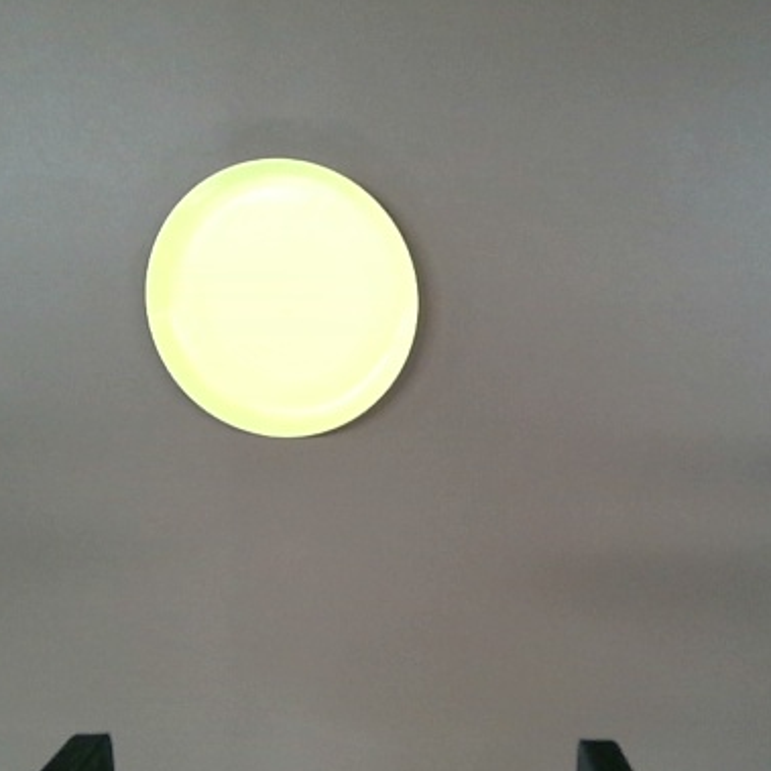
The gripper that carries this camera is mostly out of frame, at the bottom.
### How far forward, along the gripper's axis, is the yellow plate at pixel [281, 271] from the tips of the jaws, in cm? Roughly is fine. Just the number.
40

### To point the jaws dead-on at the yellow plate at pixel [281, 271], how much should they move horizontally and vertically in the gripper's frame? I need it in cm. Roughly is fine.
left: 7 / up: 15

